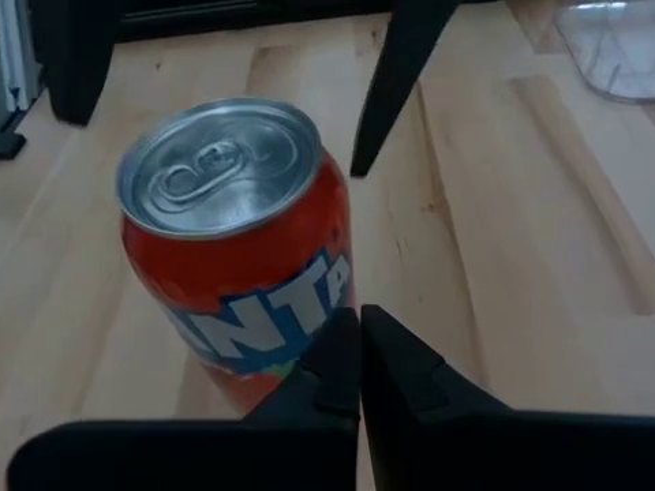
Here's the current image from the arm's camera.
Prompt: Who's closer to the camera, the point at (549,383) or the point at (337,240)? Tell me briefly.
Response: It looks like the point at (337,240) is nearer.

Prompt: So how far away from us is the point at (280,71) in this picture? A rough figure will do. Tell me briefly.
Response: It's roughly 15 in from the lens.

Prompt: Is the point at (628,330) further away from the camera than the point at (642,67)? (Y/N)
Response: N.

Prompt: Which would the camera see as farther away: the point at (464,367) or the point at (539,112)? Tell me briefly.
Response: That would be the point at (539,112).

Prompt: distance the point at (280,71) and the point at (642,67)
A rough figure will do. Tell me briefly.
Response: Close to 11 in.

